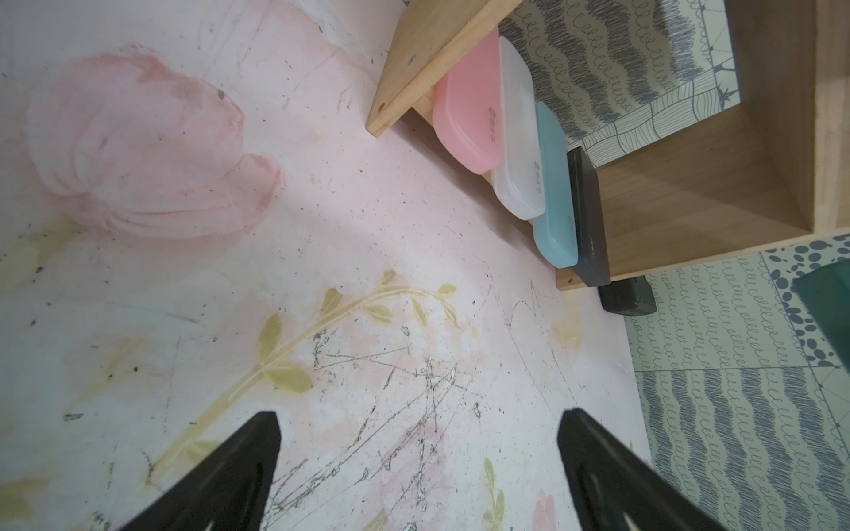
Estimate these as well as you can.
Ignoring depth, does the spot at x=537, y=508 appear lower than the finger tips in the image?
yes
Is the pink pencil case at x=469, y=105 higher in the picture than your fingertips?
yes
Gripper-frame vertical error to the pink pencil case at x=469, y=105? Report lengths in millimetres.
up: 82
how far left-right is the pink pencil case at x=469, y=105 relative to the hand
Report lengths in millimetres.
right: 43
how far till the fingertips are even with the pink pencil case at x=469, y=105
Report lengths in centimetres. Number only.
21.7
